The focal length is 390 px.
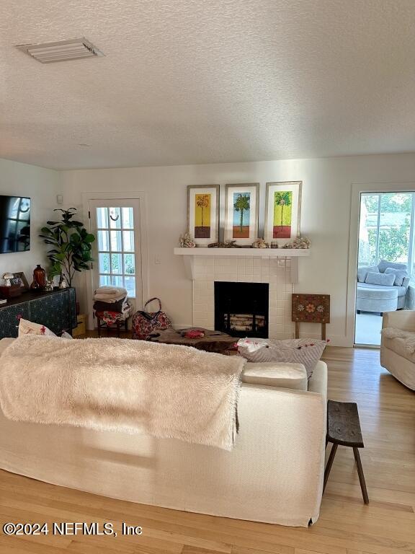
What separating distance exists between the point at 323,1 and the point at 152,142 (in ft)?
8.35

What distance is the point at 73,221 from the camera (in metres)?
5.42

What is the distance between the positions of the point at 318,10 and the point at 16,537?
8.85 feet

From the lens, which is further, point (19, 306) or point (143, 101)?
point (19, 306)

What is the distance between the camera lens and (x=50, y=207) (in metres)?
5.52

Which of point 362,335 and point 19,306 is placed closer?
point 19,306

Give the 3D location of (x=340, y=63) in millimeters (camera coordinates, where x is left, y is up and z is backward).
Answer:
(-668, 1074, -1958)

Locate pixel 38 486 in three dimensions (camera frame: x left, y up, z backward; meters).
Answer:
(0.98, -1.21, -2.26)

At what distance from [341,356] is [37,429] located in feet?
11.4

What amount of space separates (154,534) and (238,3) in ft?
7.69

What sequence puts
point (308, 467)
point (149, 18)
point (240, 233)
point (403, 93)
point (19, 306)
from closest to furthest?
point (149, 18) < point (308, 467) < point (403, 93) < point (19, 306) < point (240, 233)

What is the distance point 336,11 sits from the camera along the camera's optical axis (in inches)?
59.1

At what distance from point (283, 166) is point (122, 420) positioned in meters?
3.83

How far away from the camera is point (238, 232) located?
16.5ft

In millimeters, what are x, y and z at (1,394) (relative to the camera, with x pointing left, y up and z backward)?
(1149, -656, -2168)

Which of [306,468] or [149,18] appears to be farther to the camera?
[306,468]

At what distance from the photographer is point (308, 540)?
1.85 meters

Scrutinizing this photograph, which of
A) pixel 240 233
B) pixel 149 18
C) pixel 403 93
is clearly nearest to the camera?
pixel 149 18

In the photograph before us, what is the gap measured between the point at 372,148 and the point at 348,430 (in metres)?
3.19

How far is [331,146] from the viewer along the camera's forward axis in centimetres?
405

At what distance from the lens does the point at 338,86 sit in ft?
7.47

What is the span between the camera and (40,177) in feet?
17.3

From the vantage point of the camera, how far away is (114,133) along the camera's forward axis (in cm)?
341
